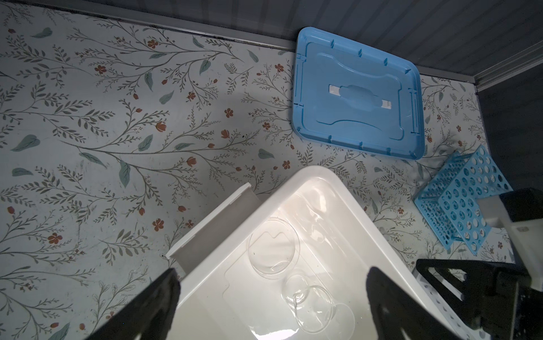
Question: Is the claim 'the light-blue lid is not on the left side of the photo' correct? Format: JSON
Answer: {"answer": "yes"}

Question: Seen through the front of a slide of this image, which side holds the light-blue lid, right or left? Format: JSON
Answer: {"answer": "right"}

